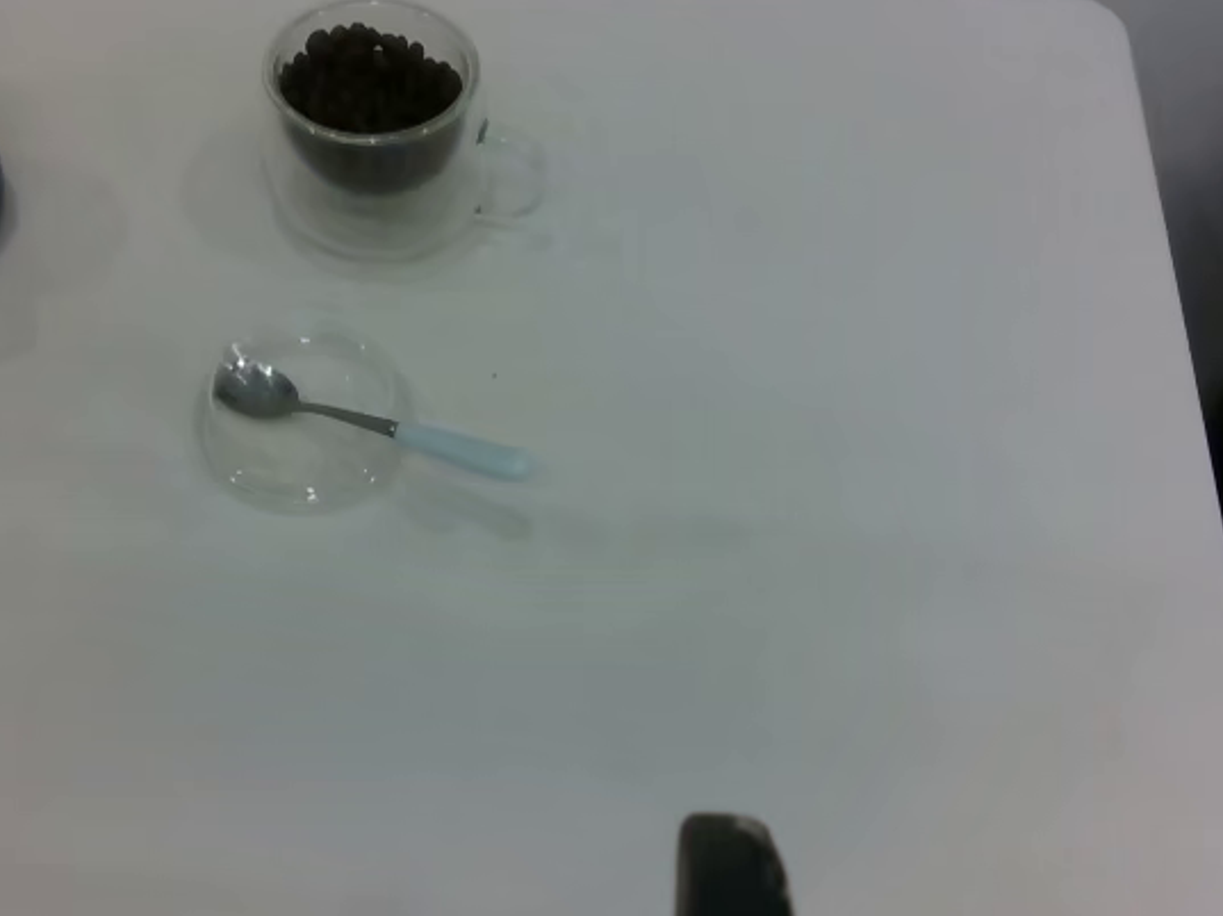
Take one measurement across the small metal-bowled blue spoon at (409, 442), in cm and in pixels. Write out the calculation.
Physical size ≈ 13.1 cm
Edges: (215, 373), (516, 480)
Apparent size = √((516 - 215)² + (480 - 373)²) = 319 px
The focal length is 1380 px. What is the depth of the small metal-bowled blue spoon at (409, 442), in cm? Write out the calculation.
Distance = focal length × physical size / apparent size = 1380 × 13.1 / 319 = 56.7 cm
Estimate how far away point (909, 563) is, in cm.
54.0
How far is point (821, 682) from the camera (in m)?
0.512
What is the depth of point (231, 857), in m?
0.469
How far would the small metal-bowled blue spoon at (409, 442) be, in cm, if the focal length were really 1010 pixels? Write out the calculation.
Distance = focal length × physical size / apparent size = 1010 × 13.1 / 319 = 41.5 cm
